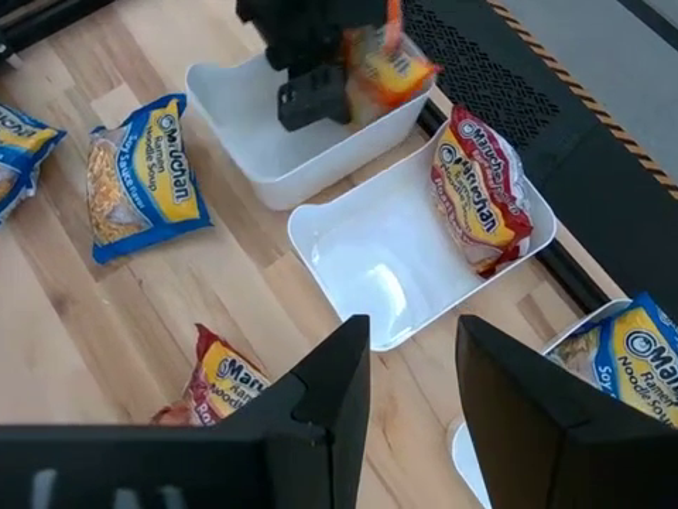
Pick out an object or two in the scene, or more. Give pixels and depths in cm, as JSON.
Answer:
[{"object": "blue packet", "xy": [649, 371], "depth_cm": 30.8}, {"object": "maroon packet", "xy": [480, 198], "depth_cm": 36.0}]

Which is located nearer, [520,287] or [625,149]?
[520,287]

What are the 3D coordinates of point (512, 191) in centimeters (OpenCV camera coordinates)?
(13.7, -4.9, 34.8)

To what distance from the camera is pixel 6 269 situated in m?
0.459

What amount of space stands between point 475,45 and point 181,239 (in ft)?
2.243

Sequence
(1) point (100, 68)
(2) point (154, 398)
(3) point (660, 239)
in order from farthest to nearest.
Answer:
(3) point (660, 239)
(1) point (100, 68)
(2) point (154, 398)

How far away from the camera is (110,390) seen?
42.1cm

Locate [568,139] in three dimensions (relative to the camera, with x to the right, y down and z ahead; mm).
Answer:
(407, -204, 773)

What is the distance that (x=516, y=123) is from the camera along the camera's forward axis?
0.787 meters

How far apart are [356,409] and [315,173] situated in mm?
361

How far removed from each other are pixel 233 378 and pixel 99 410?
140 mm

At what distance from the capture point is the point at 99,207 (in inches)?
17.16

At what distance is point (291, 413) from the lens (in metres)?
0.061

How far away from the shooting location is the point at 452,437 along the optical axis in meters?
0.388

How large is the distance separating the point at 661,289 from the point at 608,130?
49.4cm

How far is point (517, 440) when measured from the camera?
6.8 centimetres

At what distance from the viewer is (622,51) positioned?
1.417 meters

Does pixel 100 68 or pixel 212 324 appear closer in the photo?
pixel 212 324
